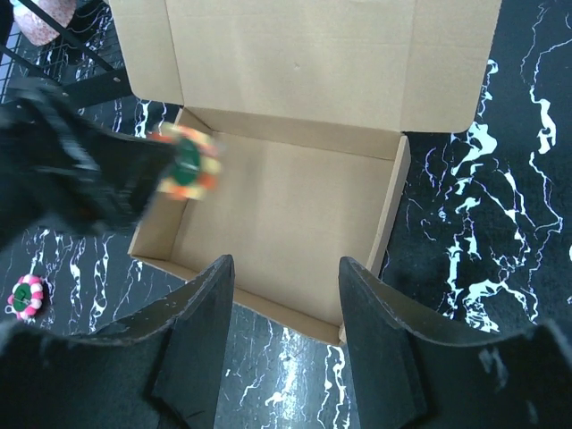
If the photo were mistakenly rotated 180 degrees and then flipped top-to-bottom, which side of centre would the lid be on, left or right? -> Left.
Where would you grab the lid, its left or right side, to pull it in toward the middle of the image? -> Left.
